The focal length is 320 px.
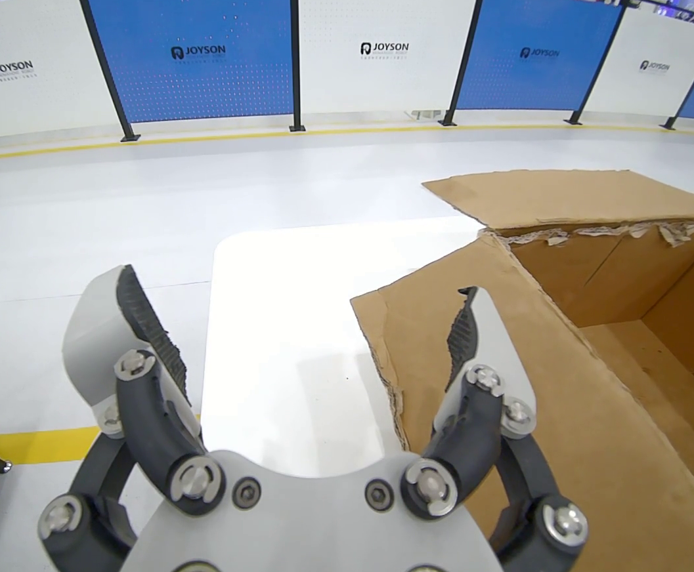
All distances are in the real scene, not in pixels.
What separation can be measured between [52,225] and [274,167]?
4.540ft

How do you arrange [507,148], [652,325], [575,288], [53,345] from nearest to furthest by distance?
1. [575,288]
2. [652,325]
3. [53,345]
4. [507,148]

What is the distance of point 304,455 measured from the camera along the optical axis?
272 millimetres

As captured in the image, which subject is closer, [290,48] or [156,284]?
[156,284]

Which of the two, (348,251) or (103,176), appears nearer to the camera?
(348,251)

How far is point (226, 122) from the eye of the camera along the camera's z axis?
253.4 cm

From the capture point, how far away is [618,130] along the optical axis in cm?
335.5

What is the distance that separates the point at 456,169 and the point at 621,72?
2457 millimetres

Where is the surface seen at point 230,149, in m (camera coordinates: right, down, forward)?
(-0.898, -1.061, 2.302)

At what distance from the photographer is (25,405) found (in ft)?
2.956

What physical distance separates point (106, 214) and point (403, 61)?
256.2 centimetres

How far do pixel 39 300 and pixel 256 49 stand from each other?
224.4 cm

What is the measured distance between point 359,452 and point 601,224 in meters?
0.295

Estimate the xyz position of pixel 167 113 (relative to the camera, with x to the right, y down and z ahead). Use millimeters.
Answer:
(-1453, -1410, 2319)

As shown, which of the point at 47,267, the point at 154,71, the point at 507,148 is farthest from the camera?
the point at 507,148

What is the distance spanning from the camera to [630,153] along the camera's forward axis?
2916 millimetres

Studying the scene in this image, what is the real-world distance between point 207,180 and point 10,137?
6.164 ft

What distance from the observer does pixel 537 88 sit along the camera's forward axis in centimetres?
304.8

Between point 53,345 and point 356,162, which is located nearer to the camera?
point 53,345

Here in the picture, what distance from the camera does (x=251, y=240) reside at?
474 millimetres

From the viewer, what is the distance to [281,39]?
7.321ft

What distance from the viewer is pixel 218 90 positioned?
232.6cm

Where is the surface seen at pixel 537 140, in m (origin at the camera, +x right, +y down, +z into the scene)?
(1.693, -1.293, 2.880)
